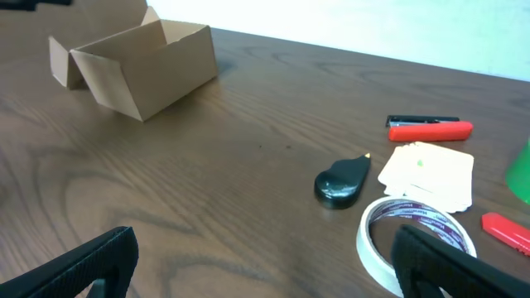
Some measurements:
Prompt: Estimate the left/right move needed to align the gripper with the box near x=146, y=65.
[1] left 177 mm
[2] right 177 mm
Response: 1

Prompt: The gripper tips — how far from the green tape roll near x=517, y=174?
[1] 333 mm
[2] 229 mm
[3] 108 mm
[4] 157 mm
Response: 1

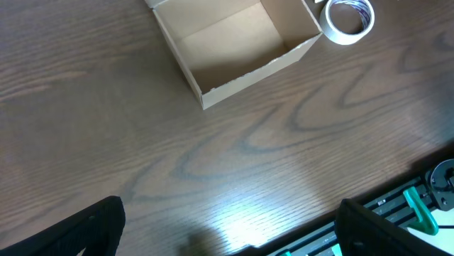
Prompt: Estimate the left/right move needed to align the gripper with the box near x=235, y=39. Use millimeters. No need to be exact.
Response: right 12 mm

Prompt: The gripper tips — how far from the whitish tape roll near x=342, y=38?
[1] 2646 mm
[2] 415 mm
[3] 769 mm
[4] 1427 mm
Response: 2

